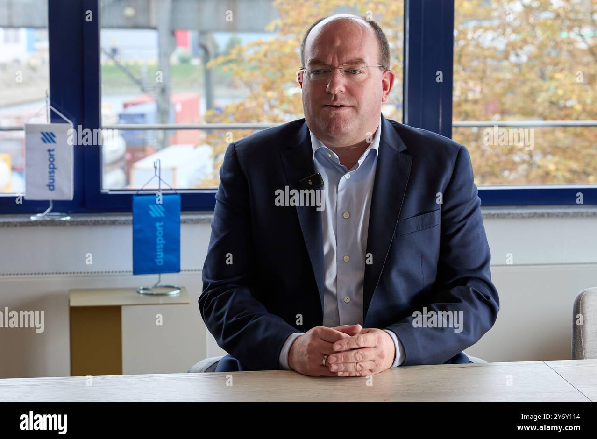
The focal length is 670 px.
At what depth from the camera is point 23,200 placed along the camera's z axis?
2811 millimetres

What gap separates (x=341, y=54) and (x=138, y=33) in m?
1.44

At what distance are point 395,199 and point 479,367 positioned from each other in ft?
1.71

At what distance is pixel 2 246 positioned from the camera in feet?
8.87

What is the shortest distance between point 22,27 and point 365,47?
173cm

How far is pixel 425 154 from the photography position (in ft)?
5.87

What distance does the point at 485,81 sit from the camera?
3097mm

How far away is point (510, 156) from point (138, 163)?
1717mm

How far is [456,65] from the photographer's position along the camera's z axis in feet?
10.0

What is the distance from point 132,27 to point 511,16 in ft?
5.60

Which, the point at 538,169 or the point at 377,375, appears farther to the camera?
the point at 538,169

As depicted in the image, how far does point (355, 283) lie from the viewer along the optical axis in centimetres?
173

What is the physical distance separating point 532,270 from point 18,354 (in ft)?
7.20

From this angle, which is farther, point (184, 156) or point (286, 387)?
point (184, 156)

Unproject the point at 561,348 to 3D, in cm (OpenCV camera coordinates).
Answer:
(118, 58, 300)

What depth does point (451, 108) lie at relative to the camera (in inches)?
118

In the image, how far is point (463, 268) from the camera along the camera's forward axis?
1.71 m

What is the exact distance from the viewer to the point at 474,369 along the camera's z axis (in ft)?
4.36

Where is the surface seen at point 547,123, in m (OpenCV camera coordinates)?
(1.17, -0.45, 3.16)

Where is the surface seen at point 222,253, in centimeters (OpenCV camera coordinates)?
(-19, 9, 171)
